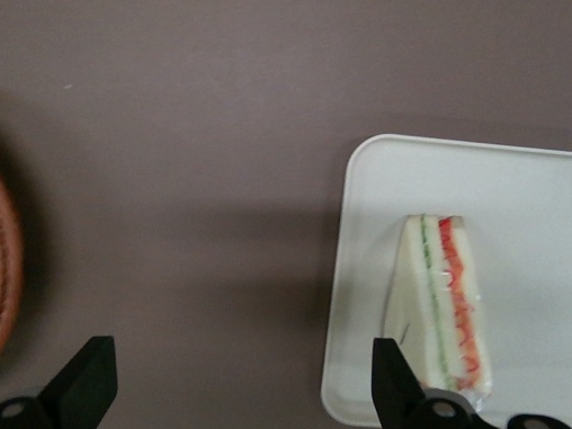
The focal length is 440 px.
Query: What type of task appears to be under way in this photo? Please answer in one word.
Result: Pick-and-place
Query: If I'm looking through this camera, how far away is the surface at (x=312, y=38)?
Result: 35.7cm
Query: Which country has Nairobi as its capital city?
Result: Nairobi is the capital city of Kenya.
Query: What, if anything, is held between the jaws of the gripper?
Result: Nothing is held between the open jaws of the gripper.
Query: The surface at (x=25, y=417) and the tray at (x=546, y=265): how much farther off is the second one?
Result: 29.0cm
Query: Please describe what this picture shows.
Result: A wedge-shaped sandwich with green and red fillings rests on a white tray upon a smooth greyish-brown surface, with two black gripper fingers at the bottom and a reddish-brown curved rim at the left edge.
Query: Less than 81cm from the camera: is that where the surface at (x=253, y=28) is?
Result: yes
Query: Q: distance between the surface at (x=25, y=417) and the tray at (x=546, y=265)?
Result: 41.2cm
